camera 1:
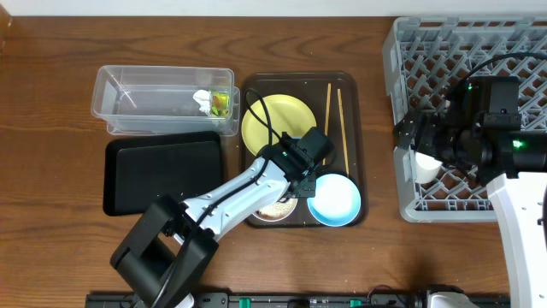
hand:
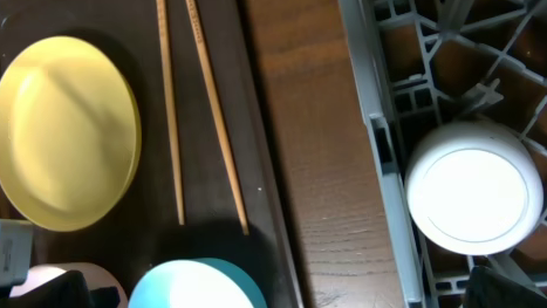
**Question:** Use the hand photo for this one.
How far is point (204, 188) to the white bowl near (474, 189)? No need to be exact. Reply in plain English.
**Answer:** Somewhere around 22 cm.

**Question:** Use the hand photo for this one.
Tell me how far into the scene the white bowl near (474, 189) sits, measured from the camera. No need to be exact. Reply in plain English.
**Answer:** I'd say 17 cm.

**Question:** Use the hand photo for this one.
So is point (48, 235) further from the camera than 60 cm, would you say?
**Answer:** No

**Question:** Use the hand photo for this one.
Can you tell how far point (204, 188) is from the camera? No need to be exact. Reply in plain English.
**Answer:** About 33 cm.

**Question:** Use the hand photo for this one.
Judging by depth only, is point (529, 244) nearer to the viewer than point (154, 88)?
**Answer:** Yes

